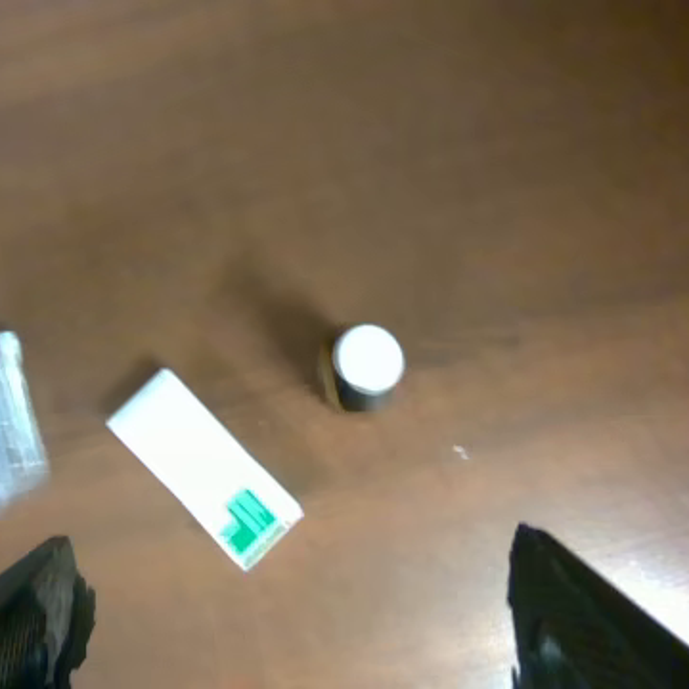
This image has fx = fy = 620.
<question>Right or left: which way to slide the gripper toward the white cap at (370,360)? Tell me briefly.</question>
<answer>The white cap at (370,360)? right.</answer>
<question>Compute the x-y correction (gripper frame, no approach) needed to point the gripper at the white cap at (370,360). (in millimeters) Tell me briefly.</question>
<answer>You'd move 50 mm to the right and 68 mm down.</answer>
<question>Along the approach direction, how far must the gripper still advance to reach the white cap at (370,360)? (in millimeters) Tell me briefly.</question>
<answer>Estimated 211 mm.</answer>
